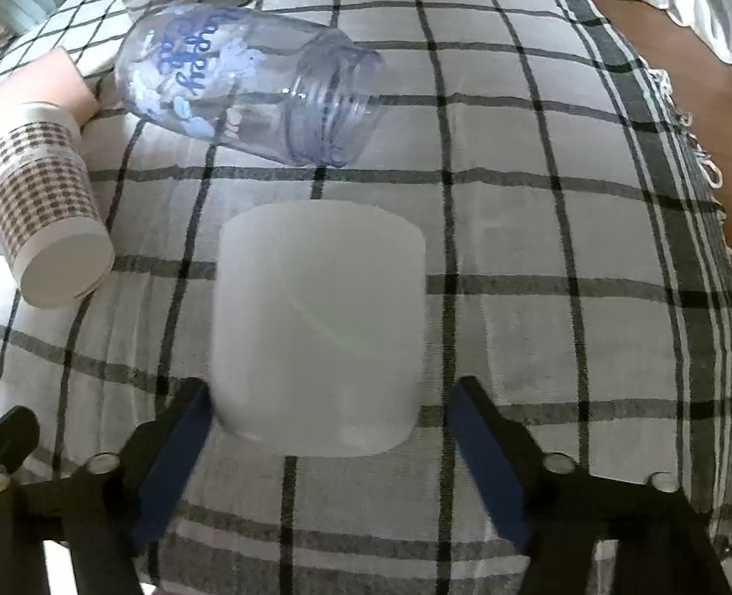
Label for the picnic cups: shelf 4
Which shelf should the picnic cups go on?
Shelf 4

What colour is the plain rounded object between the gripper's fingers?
White

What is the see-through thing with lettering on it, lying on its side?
A clear jar or bottle

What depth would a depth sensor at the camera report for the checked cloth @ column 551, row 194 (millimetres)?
173 millimetres

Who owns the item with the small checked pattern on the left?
Can't tell from the photo

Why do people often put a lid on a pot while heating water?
A lid keeps heat in, so the water boils faster.

